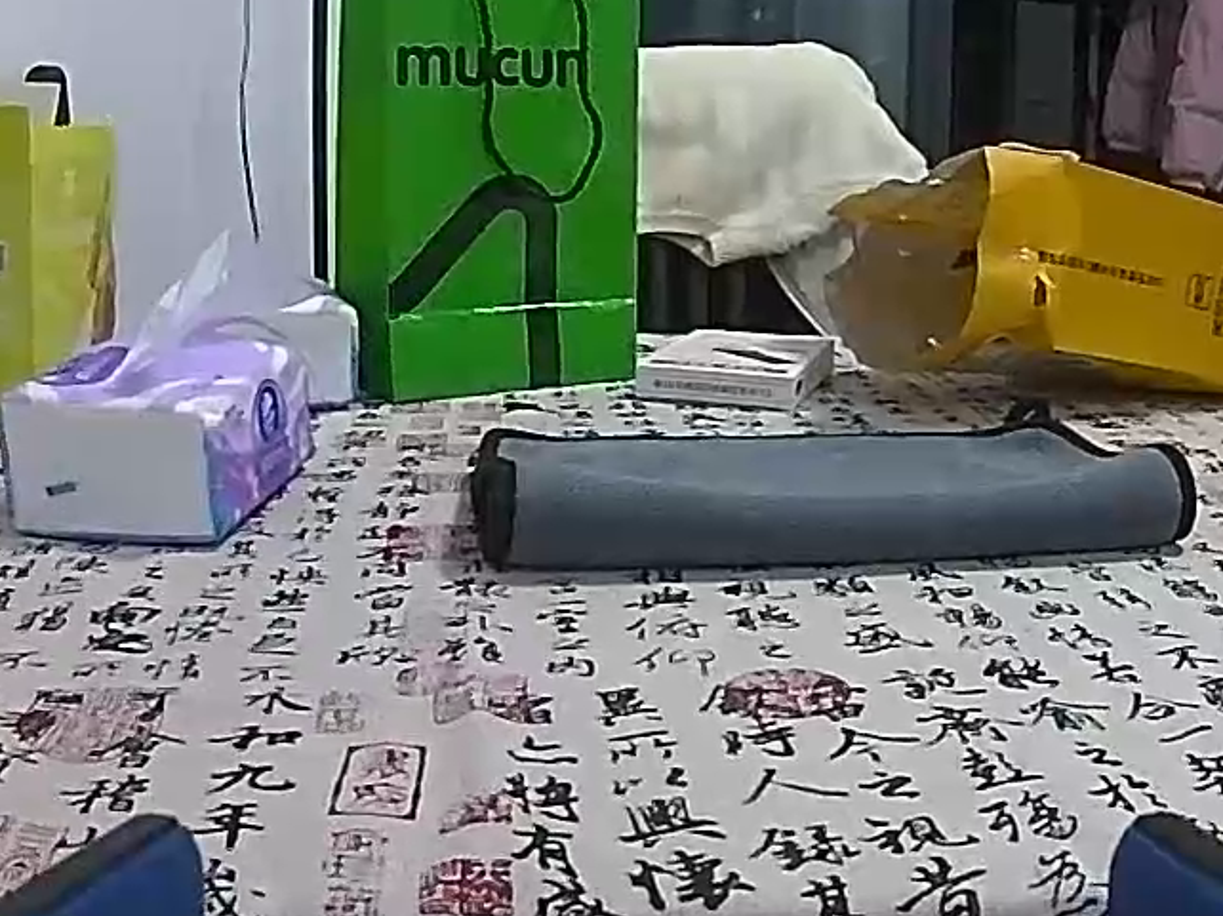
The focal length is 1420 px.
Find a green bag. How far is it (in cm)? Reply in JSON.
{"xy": [492, 172], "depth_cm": 84.2}
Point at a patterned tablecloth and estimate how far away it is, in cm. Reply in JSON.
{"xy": [860, 734], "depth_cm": 41.0}
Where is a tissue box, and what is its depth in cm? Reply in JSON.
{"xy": [155, 458], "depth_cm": 54.8}
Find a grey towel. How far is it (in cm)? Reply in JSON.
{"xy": [831, 499], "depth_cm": 55.7}
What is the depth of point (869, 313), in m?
0.861
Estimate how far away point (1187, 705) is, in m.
0.426
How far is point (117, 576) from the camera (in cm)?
52.4
